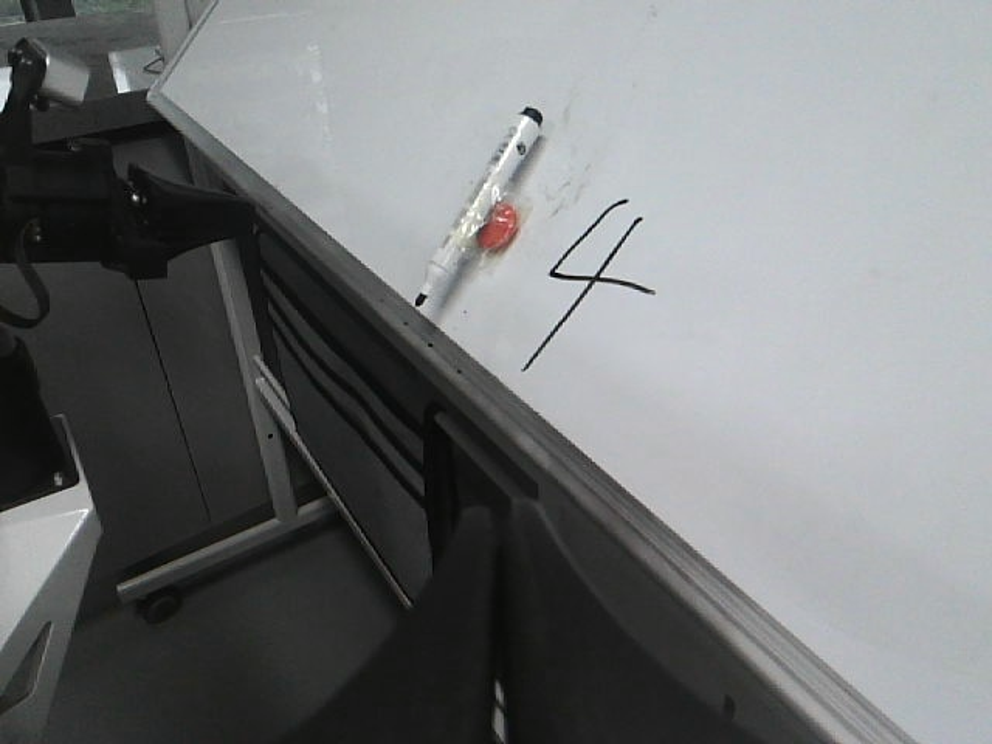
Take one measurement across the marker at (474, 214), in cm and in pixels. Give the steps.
Actual span ≈ 13.0 cm
Endpoints: (419, 306), (537, 111)
Span in pixels = sqrt((537 - 419)^2 + (306 - 111)^2) = 228 px
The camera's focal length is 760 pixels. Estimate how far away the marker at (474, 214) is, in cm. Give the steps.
Depth = focal length * actual span / span in pixels = 760 * 13.0 / 228 = 43.3 cm
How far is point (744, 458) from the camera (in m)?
0.295
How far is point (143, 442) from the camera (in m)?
1.191
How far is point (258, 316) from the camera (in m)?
1.121
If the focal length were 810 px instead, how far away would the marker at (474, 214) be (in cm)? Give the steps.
Depth = focal length * actual span / span in pixels = 810 * 13.0 / 228 = 46.2 cm
